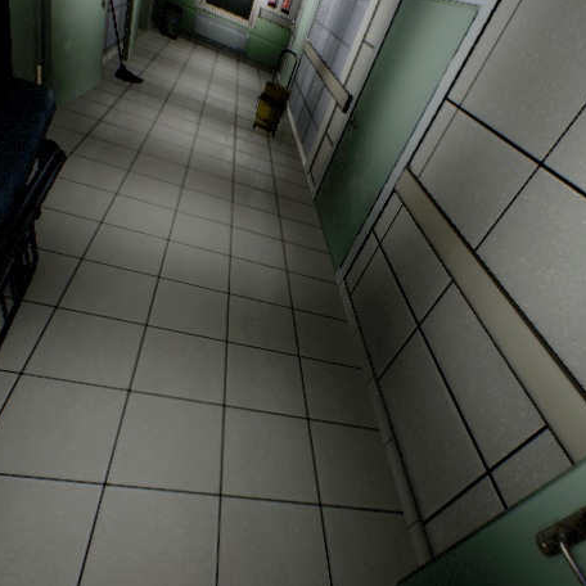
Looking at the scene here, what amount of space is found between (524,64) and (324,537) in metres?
2.50

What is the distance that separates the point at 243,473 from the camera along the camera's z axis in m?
1.95

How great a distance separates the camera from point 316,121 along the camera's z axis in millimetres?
5772

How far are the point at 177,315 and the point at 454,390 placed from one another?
168cm

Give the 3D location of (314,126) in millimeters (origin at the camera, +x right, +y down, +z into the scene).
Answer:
(282, -2280, 5839)

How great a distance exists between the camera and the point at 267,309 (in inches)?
119

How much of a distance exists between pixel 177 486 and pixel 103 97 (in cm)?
499

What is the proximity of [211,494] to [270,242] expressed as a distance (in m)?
2.45

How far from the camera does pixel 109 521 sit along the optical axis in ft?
5.16

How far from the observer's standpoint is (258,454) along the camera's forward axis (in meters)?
2.06

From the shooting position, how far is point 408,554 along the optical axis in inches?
76.1

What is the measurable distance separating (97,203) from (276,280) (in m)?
1.56

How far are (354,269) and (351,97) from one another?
2131 millimetres

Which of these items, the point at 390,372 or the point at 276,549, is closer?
the point at 276,549

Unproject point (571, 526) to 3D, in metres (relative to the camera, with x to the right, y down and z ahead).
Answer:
(0.76, 0.64, 1.12)

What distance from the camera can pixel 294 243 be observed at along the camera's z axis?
3.98 metres

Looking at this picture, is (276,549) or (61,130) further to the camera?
(61,130)

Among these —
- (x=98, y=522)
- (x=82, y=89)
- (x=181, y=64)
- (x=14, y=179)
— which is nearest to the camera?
(x=98, y=522)

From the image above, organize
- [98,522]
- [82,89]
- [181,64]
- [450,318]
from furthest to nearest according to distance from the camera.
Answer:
[181,64] → [82,89] → [450,318] → [98,522]

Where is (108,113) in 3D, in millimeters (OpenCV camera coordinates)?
(-2113, -2032, 4763)

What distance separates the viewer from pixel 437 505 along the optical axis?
1928mm

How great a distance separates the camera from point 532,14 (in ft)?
7.21

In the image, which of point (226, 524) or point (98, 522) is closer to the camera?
point (98, 522)
